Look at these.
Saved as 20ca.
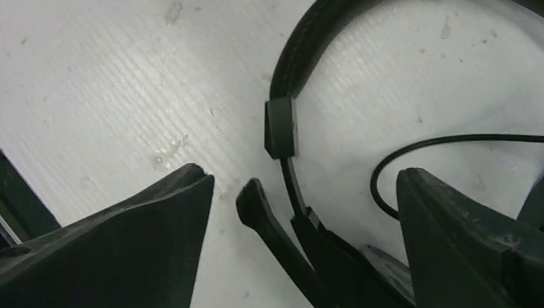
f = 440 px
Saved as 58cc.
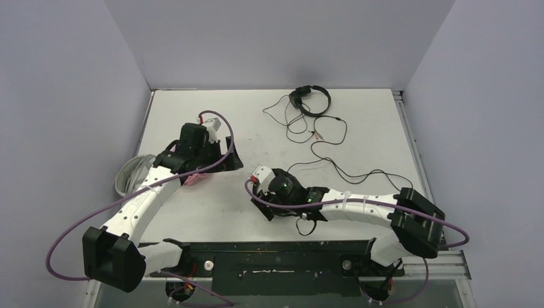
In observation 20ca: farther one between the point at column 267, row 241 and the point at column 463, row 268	the point at column 267, row 241
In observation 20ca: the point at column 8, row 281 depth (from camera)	6 centimeters
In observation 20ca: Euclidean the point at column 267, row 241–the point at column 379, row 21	12 centimeters
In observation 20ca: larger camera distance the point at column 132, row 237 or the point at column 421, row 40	the point at column 421, row 40
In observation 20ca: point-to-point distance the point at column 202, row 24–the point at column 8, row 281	17 centimeters
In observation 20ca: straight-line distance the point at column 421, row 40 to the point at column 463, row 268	15 centimeters
